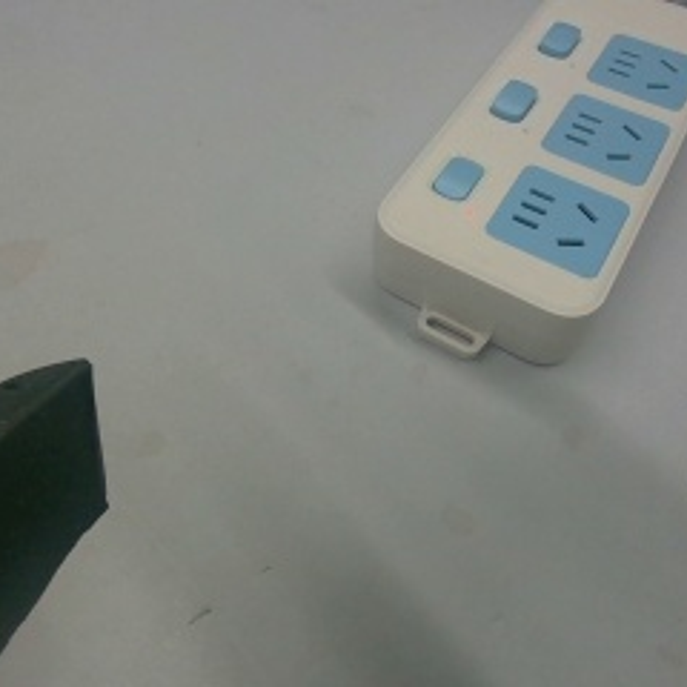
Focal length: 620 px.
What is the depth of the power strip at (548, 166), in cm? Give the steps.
True size ≈ 6.9 cm
Edge pixels: (451, 118), (645, 215)
Apparent size = √((645 - 451)² + (215 - 118)²) = 217 px
Depth = focal length × true size / apparent size = 620 × 6.9 / 217 = 19.7 cm
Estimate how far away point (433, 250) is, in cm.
17.8
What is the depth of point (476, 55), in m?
0.273
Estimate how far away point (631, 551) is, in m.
0.162
